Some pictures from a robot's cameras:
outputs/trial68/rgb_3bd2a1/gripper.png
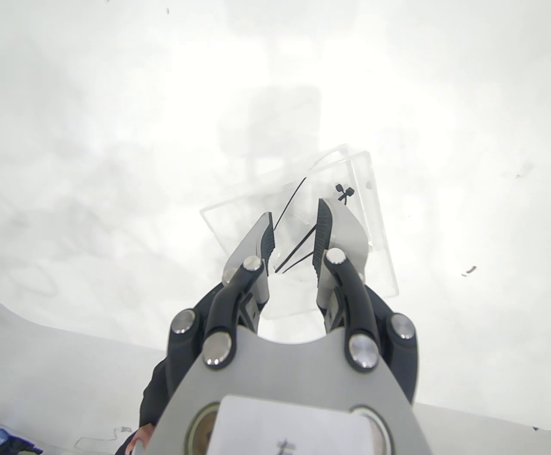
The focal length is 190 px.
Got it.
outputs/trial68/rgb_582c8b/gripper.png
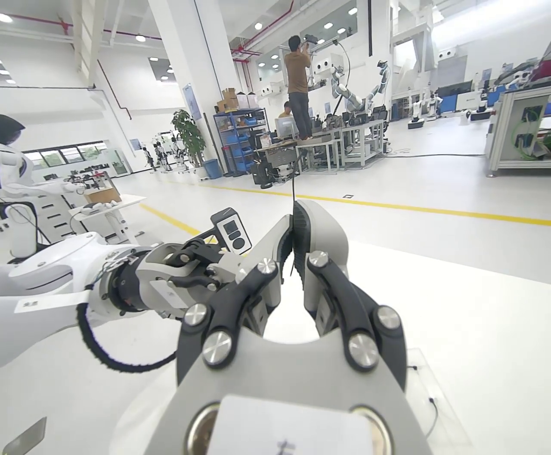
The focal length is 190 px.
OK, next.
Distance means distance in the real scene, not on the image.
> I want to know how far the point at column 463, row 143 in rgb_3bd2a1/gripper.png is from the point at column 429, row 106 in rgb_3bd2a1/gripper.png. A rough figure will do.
Approximately 0.03 meters
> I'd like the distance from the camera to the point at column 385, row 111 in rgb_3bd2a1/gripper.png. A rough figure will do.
Approximately 0.12 meters
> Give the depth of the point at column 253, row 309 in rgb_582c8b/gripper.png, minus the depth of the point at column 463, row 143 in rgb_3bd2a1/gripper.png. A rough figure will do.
-0.04 meters
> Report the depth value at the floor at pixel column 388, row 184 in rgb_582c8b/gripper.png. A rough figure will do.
Approximately 2.80 meters
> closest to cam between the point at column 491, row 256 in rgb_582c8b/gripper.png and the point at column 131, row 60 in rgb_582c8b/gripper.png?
The point at column 491, row 256 in rgb_582c8b/gripper.png
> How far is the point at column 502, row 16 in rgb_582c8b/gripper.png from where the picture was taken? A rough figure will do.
Approximately 4.04 meters
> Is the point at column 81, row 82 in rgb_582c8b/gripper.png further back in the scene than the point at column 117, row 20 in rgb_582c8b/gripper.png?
Yes
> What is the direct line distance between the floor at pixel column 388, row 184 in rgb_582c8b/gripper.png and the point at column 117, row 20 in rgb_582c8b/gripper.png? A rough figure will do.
Approximately 7.34 meters
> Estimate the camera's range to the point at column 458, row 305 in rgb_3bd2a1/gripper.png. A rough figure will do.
Approximately 0.17 meters
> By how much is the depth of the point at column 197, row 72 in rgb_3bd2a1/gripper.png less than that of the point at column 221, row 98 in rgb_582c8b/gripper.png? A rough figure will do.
4.44 meters
